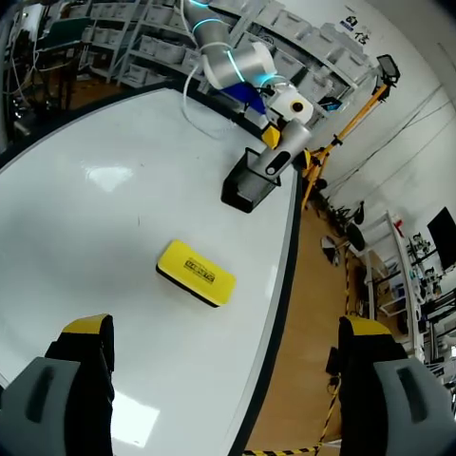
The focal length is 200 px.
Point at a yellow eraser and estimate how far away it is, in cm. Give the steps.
Position in the image: (186, 268)
Edges: (163, 252), (229, 296)
Size in the image = √((229 − 163)² + (296 − 252)²) = 79 px
Real size ≈ 10.8 cm
Distance from the camera = focal length × real size / size in the image = 200 × 10.8 / 79 = 27.3 cm
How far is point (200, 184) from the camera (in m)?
0.397
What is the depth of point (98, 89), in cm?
164.5
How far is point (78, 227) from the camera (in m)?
0.234
